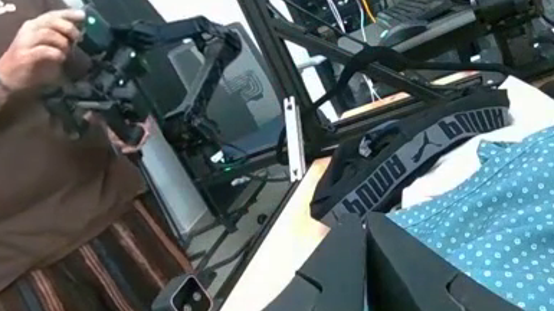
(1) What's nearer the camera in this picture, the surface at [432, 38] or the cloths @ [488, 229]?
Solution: cloths @ [488, 229]
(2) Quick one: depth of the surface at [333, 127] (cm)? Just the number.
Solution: 85.1
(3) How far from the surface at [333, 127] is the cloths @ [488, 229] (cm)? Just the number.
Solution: 58.4
